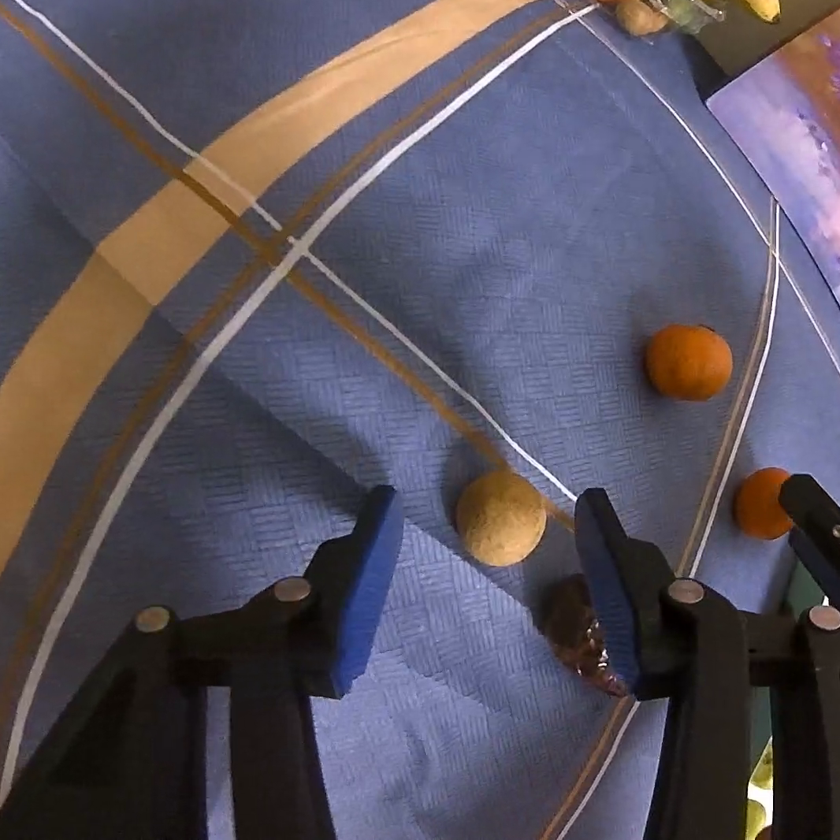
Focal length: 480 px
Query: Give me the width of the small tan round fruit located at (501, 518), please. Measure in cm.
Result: Approx. 2.6cm.
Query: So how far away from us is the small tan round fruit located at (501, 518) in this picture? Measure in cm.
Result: Approx. 12.4cm.
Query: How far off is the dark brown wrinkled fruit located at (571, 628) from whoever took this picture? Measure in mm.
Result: Approx. 128mm.
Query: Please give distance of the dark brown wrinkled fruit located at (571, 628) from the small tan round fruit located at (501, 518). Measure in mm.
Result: Approx. 44mm.
